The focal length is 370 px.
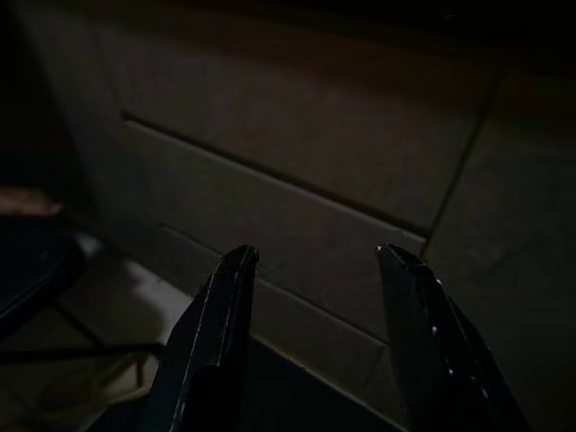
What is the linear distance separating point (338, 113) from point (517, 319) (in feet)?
0.902

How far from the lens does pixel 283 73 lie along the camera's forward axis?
0.365 meters

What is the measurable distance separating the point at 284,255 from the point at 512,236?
302 millimetres

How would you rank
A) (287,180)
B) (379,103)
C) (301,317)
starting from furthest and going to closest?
(301,317) → (287,180) → (379,103)

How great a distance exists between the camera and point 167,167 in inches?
23.03

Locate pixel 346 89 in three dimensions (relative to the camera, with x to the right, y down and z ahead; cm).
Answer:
(5.1, -11.5, 33.6)

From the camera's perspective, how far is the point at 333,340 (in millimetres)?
608

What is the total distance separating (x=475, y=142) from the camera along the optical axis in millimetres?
297

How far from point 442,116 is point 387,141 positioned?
0.056 m

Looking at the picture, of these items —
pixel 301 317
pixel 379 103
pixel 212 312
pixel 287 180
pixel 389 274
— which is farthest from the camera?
pixel 301 317

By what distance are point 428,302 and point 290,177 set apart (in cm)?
37.2

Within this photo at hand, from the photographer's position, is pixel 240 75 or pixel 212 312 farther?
pixel 240 75

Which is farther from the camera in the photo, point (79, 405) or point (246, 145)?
point (79, 405)

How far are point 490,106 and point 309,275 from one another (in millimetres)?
336

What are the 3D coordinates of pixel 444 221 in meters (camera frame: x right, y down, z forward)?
(0.150, 0.007, 0.357)

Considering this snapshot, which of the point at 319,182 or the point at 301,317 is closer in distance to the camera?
the point at 319,182

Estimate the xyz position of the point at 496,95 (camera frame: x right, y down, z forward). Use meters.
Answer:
(0.152, -0.088, 0.270)

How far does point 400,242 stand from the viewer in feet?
1.324

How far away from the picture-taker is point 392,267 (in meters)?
0.100

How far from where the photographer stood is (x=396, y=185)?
0.364 metres

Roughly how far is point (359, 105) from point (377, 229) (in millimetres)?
141

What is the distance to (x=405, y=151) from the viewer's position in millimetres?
337

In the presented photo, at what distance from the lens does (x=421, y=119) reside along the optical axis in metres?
0.312
